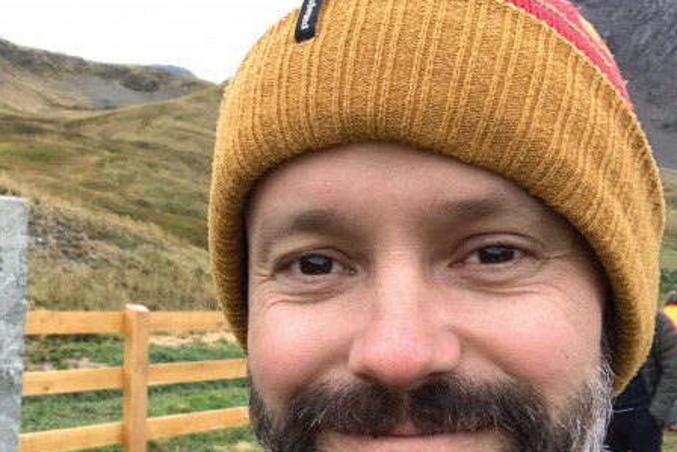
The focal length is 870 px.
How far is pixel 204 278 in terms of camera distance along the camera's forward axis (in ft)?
70.5

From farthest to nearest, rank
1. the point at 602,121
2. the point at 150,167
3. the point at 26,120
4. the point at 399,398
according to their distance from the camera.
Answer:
the point at 26,120
the point at 150,167
the point at 602,121
the point at 399,398

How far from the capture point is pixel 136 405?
6.86 m

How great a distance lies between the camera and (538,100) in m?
1.41

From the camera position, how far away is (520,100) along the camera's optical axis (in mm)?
1402

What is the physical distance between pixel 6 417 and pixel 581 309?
433 centimetres

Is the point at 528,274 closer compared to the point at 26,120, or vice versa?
the point at 528,274

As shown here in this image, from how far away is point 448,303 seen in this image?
130cm

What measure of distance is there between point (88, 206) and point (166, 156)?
22.7 m

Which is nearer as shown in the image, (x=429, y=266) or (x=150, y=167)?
(x=429, y=266)

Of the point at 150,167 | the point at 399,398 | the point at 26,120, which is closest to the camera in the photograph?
the point at 399,398

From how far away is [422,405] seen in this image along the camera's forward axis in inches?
49.1

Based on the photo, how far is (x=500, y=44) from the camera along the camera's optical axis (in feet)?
4.68

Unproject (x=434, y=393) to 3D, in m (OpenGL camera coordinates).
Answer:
(0.14, -0.24, -1.23)

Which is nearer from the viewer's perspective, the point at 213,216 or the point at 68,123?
the point at 213,216

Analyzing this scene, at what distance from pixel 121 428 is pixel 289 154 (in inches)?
234

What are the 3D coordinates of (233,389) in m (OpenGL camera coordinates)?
(-1.45, -2.26, -11.94)

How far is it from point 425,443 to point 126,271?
1847 centimetres

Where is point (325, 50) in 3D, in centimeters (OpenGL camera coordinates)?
(-2, 29, -148)

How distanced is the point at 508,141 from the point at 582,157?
138mm

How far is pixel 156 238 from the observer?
25.4 metres

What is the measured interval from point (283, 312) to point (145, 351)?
595 cm

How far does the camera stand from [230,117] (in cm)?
162
